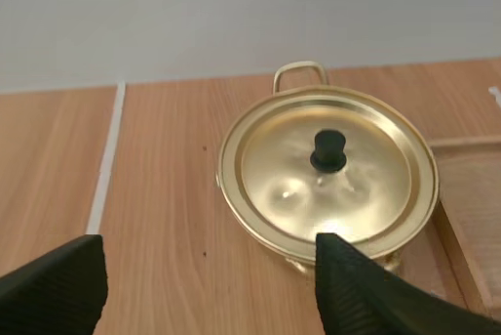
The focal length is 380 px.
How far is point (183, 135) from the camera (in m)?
0.426
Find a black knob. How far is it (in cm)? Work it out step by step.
Location: (328, 156)
Edge pixels: (327, 130), (327, 172)
Size in pixels = 172 - 130 = 42 px
Real size ≈ 3.2 cm
Distance from the camera = focal length * real size / size in pixels = 380 * 3.2 / 42 = 29.0 cm
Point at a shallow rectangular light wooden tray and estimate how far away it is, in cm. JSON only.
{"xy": [495, 210], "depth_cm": 33.7}
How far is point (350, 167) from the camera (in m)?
0.292
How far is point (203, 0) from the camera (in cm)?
40.3
